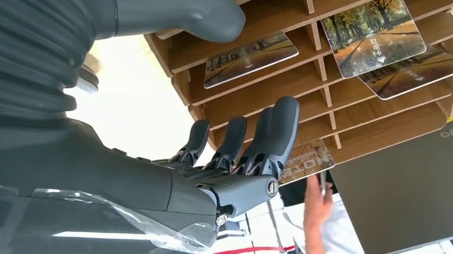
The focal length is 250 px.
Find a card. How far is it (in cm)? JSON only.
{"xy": [373, 34], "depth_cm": 17.0}
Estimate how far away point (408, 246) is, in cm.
25.9
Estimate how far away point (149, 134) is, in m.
0.39
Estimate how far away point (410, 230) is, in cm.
26.8
